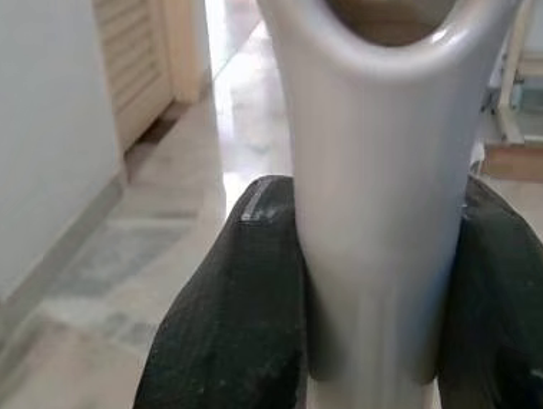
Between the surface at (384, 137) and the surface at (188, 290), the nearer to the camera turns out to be the surface at (384, 137).
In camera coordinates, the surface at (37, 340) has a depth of 1.192 m.
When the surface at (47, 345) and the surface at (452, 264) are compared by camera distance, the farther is the surface at (47, 345).
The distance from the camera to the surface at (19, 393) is 1.085 m.
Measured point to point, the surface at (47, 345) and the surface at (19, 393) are 0.113 m apart.
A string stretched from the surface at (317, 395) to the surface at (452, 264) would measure 0.029 m.
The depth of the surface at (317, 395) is 0.088 m.
